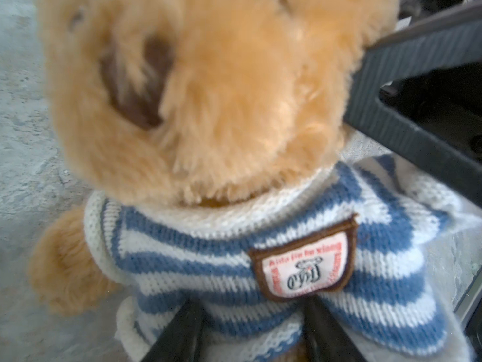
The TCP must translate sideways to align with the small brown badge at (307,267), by 1.9cm to the right.
